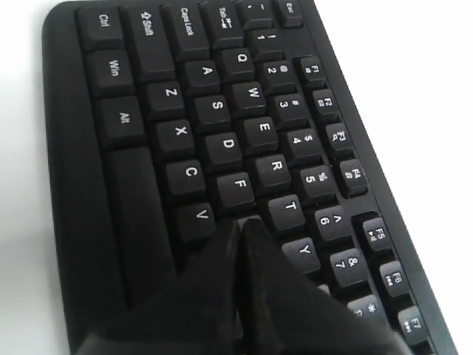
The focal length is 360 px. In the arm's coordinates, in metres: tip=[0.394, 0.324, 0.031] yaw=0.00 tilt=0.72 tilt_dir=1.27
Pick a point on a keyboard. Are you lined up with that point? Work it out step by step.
Keyboard: pixel (215, 111)
Where the gripper would land if it went straight down: (223, 267)
Offset right in the picture ~ -0.005 m
Offset up in the picture ~ 0.067 m
Picture right, in the arm's axes = (cos(yaw), sin(yaw)) = (cos(0.00), sin(0.00)) = (1.000, 0.000)
Picture up, in the arm's axes = (-sin(yaw), cos(yaw)) = (0.000, 1.000)
Move = offset right * picture right + offset up * picture up = -0.005 * (1.000, 0.000) + 0.067 * (0.000, 1.000) = (-0.005, 0.067) m
Target = tip + move = (0.394, 0.324) + (-0.005, 0.067) = (0.389, 0.391) m
Length of the move = sqrt((-0.005)**2 + 0.067**2) = 0.067 m
Lined up (within 0.02 m)? 0.067 >= 0.02, so no
